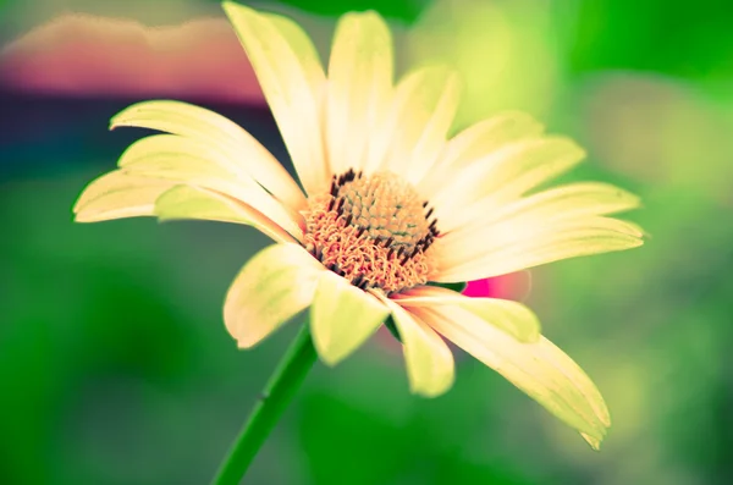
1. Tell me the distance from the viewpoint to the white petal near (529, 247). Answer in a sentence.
In this image, the depth of the white petal near (529, 247) is roughly 0.147 m.
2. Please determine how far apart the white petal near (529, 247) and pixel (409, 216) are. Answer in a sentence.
The direct distance between the white petal near (529, 247) and pixel (409, 216) works out to 0.015 m.
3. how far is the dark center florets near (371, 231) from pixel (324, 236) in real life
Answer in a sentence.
distance from pixel (324, 236) to the dark center florets near (371, 231) is roughly 0.007 m
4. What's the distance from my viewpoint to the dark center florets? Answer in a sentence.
In camera coordinates, the dark center florets have a depth of 0.148 m.
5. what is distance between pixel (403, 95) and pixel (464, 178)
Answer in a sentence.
The estimated distance from pixel (464, 178) to pixel (403, 95) is 0.014 m.
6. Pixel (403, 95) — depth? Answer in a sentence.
The camera depth at pixel (403, 95) is 0.161 m.
